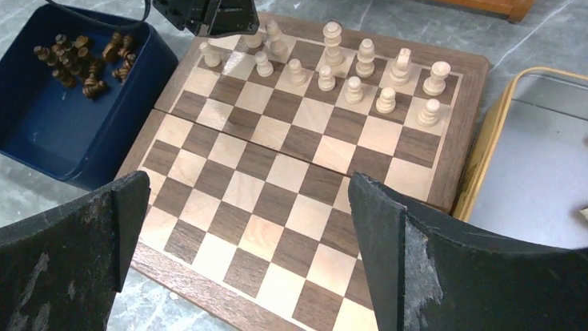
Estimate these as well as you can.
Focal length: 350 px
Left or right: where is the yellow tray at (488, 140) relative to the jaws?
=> Right
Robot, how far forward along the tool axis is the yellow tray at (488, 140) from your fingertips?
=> 0.082 m
